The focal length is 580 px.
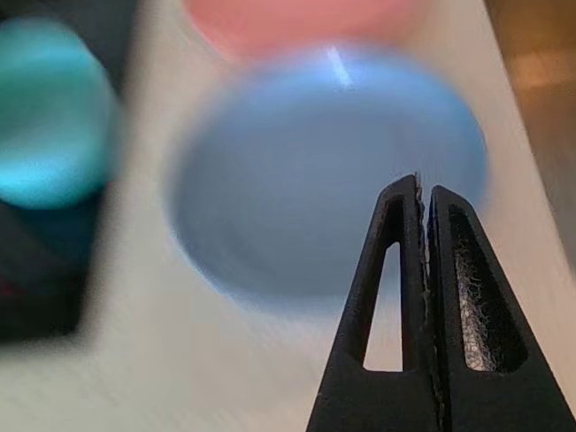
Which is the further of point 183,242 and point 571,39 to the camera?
point 571,39

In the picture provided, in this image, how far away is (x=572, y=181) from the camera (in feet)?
1.967

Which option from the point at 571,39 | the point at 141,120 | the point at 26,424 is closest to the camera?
the point at 26,424

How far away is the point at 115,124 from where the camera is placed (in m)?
0.413

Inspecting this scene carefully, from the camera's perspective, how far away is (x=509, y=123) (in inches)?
15.25

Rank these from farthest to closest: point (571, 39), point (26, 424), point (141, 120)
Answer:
point (571, 39) > point (141, 120) > point (26, 424)

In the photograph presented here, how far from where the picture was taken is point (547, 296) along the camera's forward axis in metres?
0.314

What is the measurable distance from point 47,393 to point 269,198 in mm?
175

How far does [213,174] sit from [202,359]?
0.124 metres

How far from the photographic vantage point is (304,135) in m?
0.408

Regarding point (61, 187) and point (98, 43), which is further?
point (98, 43)

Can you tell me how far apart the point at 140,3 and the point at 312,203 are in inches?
10.95

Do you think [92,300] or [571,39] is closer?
[92,300]

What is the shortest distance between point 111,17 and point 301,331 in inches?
13.71

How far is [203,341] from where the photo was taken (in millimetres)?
346

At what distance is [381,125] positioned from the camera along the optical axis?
0.398 metres

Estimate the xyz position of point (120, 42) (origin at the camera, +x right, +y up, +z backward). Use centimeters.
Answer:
(-13.9, 14.6, -50.6)

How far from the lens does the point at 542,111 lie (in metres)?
0.660

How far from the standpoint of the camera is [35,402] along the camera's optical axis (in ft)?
1.145

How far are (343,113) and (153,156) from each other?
5.54 inches

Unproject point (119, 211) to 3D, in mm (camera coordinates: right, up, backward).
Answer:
(-114, 3, -412)

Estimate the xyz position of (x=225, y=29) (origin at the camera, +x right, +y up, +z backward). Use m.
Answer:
(-0.049, 0.151, -0.478)

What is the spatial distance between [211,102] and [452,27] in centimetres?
20.2
